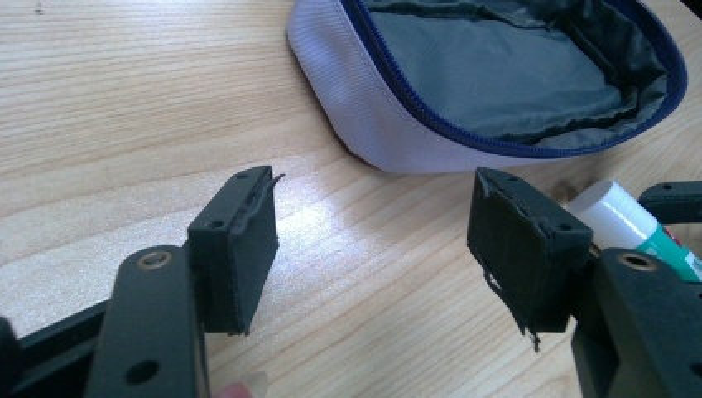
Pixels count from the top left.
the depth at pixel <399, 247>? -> 13.7cm or so.
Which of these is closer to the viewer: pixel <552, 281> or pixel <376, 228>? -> Pixel <552, 281> is nearer.
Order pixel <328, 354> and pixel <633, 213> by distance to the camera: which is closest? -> It looks like pixel <328, 354> is nearer.
